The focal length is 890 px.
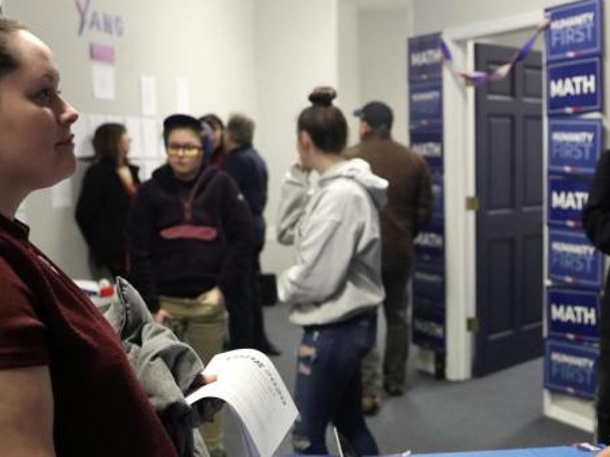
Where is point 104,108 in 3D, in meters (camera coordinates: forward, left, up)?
(5.72, 1.20, 0.72)

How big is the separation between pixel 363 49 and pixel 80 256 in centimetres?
723

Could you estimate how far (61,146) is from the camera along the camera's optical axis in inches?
46.0

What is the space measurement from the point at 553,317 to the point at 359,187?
1.99 m

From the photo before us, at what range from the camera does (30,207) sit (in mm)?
4926

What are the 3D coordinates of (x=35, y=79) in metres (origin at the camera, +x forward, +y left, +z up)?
(1.13, 0.31, 0.18)

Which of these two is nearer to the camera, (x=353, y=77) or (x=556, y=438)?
(x=556, y=438)

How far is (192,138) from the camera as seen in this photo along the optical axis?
390cm

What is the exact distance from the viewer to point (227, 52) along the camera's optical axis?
771cm

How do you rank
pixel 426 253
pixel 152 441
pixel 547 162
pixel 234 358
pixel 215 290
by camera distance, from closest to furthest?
pixel 152 441, pixel 234 358, pixel 215 290, pixel 547 162, pixel 426 253

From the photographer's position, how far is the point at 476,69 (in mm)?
5223

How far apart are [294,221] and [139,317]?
233 centimetres

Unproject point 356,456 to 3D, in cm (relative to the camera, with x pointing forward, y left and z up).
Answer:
(121, -7, -31)

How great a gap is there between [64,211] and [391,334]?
199 cm

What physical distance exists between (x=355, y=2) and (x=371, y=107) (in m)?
6.70

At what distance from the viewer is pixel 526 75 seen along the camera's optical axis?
18.4 ft

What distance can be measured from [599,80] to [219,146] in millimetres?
2709

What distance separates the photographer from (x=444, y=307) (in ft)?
17.6

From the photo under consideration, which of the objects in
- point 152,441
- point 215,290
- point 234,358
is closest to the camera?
point 152,441

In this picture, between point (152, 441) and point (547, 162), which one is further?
point (547, 162)

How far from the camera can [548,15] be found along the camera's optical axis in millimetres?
4427

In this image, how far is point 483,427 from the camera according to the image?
439 cm
